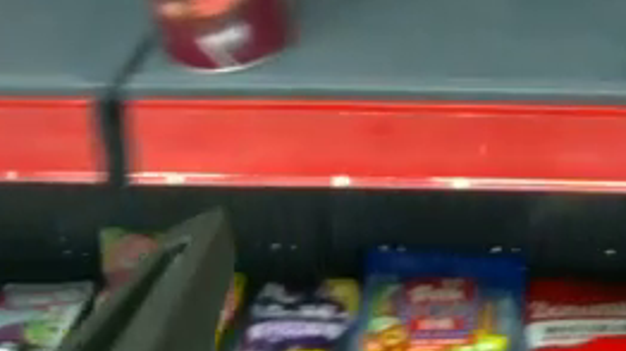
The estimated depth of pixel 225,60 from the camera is 16 inches.
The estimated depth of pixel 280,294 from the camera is 33 inches.
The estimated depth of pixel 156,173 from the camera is 16 inches.
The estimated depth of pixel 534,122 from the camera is 14 inches.
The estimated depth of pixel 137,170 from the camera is 16 inches.
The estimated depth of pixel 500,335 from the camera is 28 inches.
